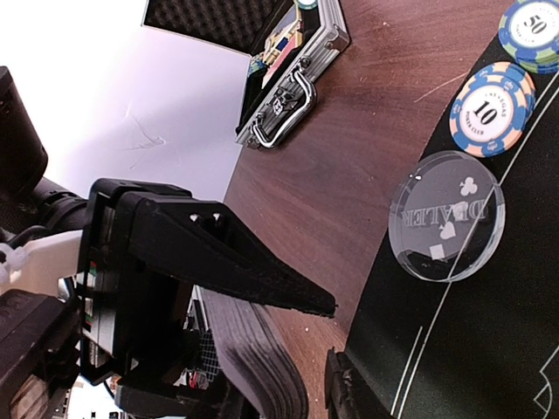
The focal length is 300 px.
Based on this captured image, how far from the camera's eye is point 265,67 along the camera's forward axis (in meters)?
0.395

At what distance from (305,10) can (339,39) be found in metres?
0.146

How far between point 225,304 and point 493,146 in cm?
12.2

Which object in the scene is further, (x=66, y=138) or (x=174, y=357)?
(x=66, y=138)

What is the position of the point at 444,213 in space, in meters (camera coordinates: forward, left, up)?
(0.120, -0.072, -0.003)

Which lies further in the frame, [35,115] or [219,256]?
[35,115]

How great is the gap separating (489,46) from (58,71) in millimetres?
584

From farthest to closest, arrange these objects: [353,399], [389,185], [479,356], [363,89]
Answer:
[363,89], [389,185], [479,356], [353,399]

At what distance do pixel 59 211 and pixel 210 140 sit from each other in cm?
42.1

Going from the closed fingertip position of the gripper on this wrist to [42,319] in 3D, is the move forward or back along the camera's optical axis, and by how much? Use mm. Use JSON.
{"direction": "back", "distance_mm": 36}

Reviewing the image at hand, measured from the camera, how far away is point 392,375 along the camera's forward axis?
0.405 feet

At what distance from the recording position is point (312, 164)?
0.258 meters

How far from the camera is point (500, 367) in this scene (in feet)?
0.263

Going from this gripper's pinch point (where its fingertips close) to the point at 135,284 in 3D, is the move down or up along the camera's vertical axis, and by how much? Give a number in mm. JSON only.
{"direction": "up", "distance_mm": 24}

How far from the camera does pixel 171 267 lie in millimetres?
97

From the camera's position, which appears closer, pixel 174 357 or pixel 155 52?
pixel 174 357

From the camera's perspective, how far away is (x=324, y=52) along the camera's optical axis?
0.850 feet

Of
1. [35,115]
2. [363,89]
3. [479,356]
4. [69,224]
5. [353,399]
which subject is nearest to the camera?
[353,399]

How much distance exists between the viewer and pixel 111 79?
42.1cm

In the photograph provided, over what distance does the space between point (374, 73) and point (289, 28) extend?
0.688 ft

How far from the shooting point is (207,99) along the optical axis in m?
0.492

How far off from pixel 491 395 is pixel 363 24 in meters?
0.291

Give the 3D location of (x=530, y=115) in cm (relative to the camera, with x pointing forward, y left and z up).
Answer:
(9.0, -10.3, 3.8)

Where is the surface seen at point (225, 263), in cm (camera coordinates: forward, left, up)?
(9.8, 2.0, -1.9)

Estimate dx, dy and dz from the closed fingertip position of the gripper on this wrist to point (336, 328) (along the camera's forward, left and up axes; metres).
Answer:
(0.083, -0.032, -0.022)

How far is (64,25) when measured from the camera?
0.348 m

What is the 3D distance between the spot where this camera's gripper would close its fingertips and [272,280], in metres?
0.031
